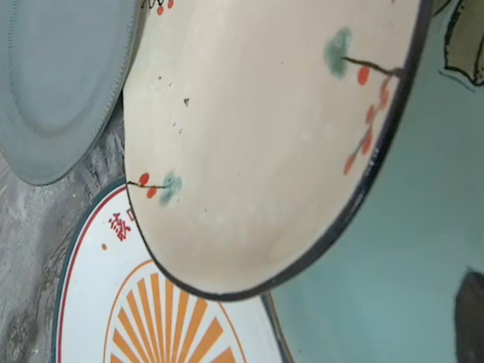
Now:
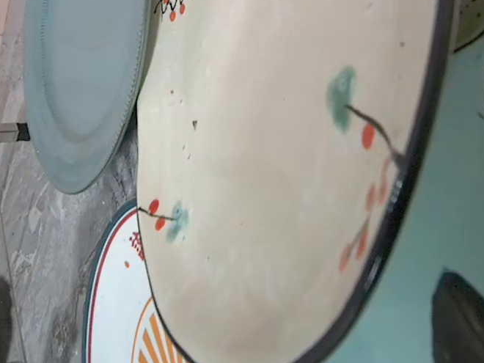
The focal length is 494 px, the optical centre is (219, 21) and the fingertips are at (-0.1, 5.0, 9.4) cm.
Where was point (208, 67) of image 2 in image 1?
[201, 50]
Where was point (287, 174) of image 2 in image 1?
[286, 123]
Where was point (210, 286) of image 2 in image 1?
[210, 231]
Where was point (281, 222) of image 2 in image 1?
[280, 163]
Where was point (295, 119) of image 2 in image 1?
[293, 78]
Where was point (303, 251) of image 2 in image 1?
[304, 179]
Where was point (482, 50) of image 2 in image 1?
[441, 21]
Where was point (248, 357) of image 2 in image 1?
[250, 271]
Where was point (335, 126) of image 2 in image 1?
[333, 75]
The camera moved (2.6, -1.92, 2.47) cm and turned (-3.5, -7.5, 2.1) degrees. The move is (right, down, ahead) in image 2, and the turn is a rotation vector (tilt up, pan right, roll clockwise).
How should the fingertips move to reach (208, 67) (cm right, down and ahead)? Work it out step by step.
In image 1: (201, 50)
Lens distortion: small
Corrected for the turn = (201, 50) rotated by (3.5, 7.5, -2.1) degrees = (266, 19)
Disparity in x = 266 - 208 = 58 px
Pixels from centre = 266 - 219 = 47 px
Depth = (focal length * move right - pixels from centre * move ahead) / disparity = (494 * 2.6 - 47 * 2.47) / 58 = (1284.4 - 116.09) / 58 = 1168.31 / 58 = 20.1 cm
Right of the camera: about -0.4 cm
Down from the camera: about 1.7 cm
From the fingertips = (right, down, depth) - fingertips = (-0.4, 1.7, 20.1) - (-0.1, 5.0, 9.4) = (-0.3, -3.3, 10.7) cm
Is that point where the fingertips would close? no
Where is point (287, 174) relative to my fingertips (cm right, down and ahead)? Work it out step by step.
In image 1: (286, 123)
Lens distortion: small
Corrected for the turn = (286, 123) rotated by (3.5, 7.5, -2.1) degrees = (356, 90)
Disparity in y = 90 - 174 = -84 px
Pixels from centre = 90 - 21 = 69 px
Depth = (focal length * move down - pixels from centre * move ahead) / disparity = (494 * (-1.92) - 69 * 2.47) / (-84) = (-948.48 - 170.43) / (-84) = -1118.91 / (-84) = 13.3 cm
Right of the camera: about 1.9 cm
Down from the camera: about 3.9 cm
From the fingertips = (right, down, depth) - fingertips = (1.9, 3.9, 13.3) - (-0.1, 5.0, 9.4) = (2.0, -1.1, 3.9) cm
Is that point where the fingertips would close? no
